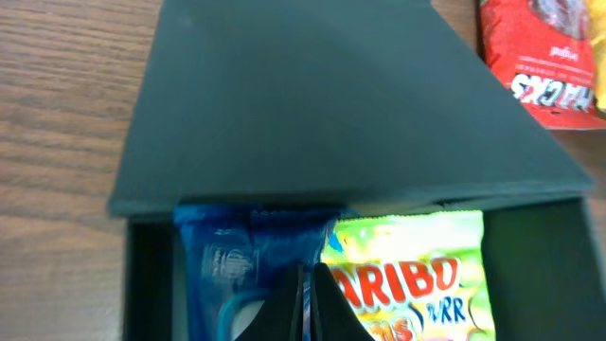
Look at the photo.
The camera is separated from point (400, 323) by 164 mm.
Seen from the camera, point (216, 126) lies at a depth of 122 mm.
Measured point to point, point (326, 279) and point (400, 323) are 110 mm apart.
